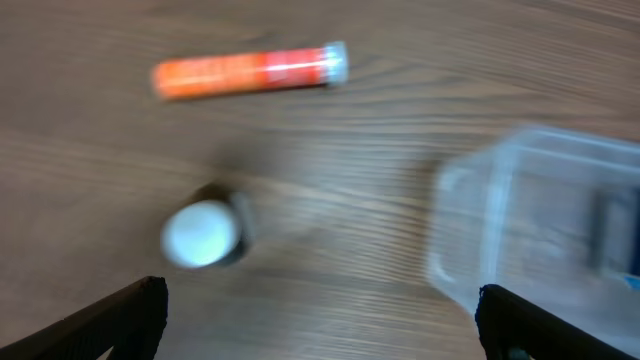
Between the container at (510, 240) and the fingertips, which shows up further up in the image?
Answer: The container at (510, 240)
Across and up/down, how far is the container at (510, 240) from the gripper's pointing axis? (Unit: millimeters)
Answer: Right 171 millimeters and down 104 millimeters
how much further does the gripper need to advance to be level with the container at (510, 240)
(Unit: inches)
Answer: 7 inches
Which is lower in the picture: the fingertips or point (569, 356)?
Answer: Point (569, 356)
